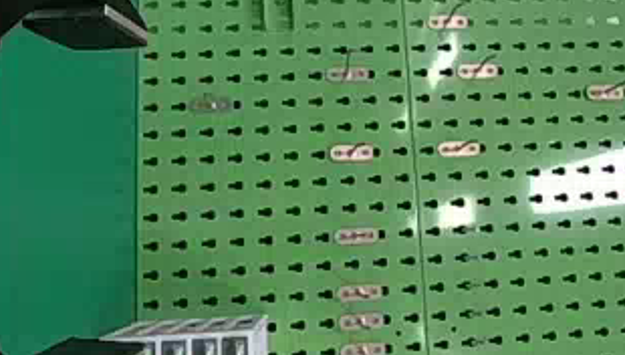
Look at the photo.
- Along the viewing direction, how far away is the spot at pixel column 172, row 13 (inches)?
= 33.1
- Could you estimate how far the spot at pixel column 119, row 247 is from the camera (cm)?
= 71.3
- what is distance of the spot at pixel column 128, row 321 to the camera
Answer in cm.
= 72.4
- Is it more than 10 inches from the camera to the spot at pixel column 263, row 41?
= Yes.
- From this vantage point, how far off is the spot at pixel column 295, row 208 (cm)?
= 79.7
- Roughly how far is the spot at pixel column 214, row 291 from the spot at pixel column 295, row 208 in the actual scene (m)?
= 0.200
